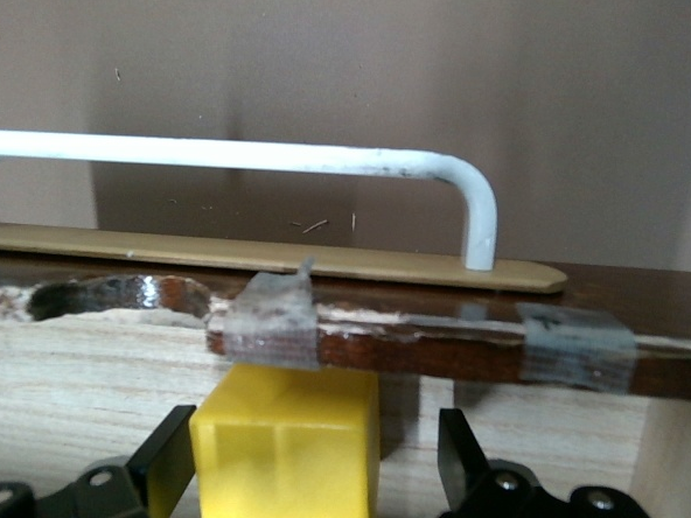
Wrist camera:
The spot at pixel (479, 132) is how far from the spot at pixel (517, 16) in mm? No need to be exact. Around 61 millimetres
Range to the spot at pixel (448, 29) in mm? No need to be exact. Around 240 millimetres
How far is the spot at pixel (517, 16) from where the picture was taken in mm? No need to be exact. Around 234 millimetres
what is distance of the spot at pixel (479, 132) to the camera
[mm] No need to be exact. Around 251 millimetres
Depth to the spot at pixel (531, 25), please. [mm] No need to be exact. Around 234 millimetres
